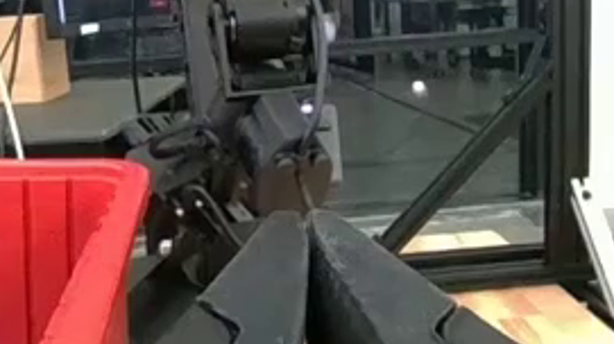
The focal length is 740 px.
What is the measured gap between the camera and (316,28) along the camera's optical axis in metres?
0.544

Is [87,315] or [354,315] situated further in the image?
[87,315]

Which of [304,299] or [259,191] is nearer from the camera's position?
[304,299]

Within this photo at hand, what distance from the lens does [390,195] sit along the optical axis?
158.52 inches

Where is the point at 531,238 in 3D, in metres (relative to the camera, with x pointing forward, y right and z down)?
(0.889, 0.258, 0.076)

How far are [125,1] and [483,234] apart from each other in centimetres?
66.9

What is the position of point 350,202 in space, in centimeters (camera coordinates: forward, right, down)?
(398.9, 21.9, 15.8)

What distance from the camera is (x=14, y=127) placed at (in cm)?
107.2

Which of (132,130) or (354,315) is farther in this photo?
(132,130)

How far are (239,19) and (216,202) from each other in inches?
6.55

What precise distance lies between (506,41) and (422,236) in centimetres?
289.2

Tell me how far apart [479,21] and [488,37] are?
0.107 metres

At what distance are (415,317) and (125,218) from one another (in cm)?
37.9

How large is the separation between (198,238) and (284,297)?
58.0 cm

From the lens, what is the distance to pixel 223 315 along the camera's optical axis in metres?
0.071

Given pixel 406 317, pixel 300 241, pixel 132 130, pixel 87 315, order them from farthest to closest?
pixel 132 130, pixel 87 315, pixel 300 241, pixel 406 317

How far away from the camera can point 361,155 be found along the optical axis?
395.9 cm

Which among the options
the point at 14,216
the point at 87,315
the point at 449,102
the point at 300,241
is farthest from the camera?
the point at 449,102

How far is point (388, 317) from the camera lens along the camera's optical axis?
7.2 centimetres

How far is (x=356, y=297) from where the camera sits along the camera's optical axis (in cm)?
7.7

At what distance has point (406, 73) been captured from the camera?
374.0 cm

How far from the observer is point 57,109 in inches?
49.48

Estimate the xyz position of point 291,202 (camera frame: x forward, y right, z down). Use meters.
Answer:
(0.550, -0.013, 0.022)
